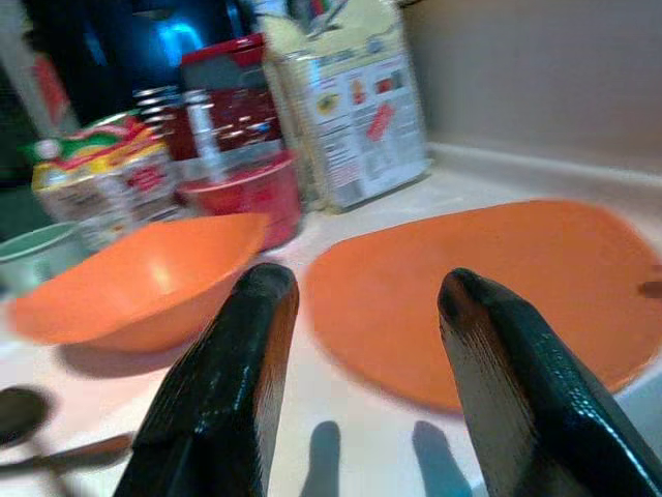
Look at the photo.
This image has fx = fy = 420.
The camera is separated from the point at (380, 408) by 22 cm.
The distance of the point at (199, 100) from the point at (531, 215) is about 39 cm.
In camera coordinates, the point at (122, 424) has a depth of 26 cm.
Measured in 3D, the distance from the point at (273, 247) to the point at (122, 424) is 24 cm.
